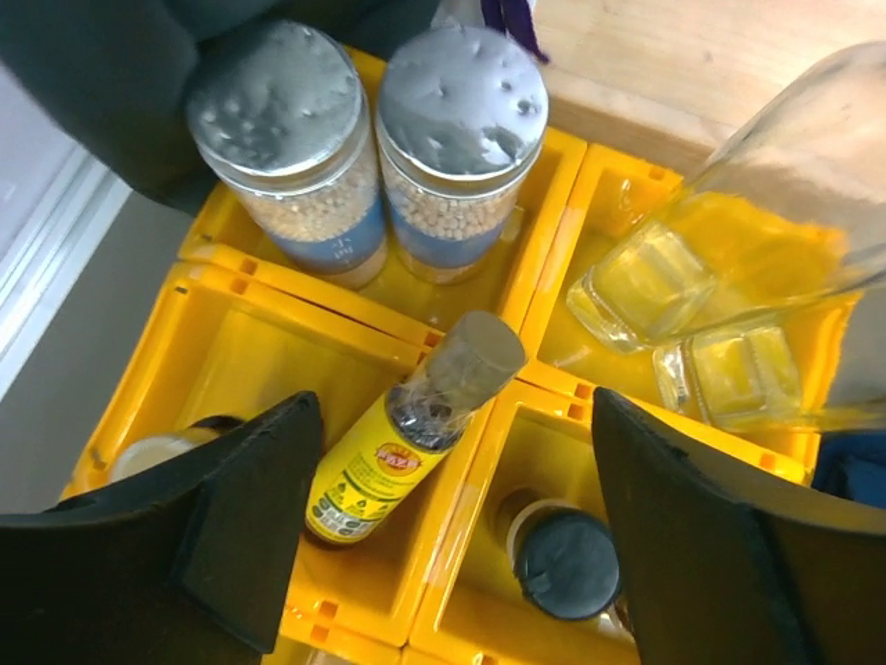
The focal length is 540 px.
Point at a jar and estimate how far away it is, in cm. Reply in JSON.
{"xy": [463, 97], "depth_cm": 17.6}
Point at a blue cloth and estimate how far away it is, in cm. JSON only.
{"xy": [850, 471], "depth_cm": 28.8}
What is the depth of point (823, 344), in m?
0.287
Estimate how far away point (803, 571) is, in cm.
5.4
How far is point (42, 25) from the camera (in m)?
0.113
